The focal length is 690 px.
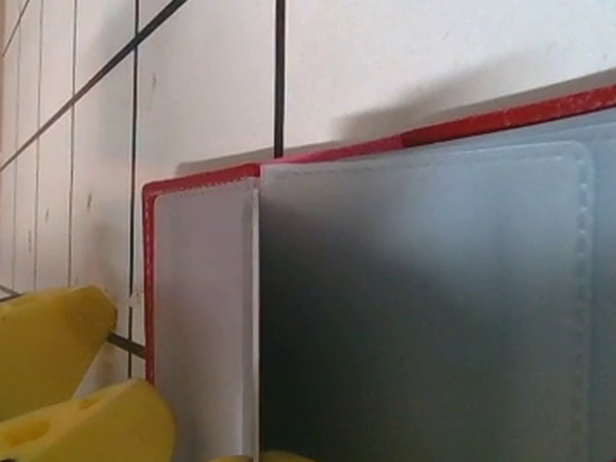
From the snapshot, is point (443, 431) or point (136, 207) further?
point (136, 207)

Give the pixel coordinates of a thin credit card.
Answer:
[257,337]

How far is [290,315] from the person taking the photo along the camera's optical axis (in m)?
0.11

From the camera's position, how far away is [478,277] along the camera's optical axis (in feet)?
0.26

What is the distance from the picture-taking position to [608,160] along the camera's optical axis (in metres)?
0.07

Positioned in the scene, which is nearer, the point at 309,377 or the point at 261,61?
the point at 309,377

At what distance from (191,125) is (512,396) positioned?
0.399ft

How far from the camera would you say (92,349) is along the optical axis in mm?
232

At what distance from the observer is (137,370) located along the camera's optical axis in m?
0.21

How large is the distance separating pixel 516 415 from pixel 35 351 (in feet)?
0.62

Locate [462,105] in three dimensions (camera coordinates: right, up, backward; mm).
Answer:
(20, 16, -91)

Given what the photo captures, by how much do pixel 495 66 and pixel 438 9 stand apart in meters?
0.01

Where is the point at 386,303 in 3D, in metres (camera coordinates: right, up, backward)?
(0.010, -0.010, -0.093)

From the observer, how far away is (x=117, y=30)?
0.796 ft

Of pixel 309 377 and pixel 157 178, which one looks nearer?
pixel 309 377

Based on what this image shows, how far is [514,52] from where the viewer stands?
84 millimetres

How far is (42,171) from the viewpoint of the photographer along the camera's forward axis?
376 millimetres

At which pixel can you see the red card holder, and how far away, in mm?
(193, 186), 150 mm

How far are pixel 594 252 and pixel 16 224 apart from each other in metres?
0.47
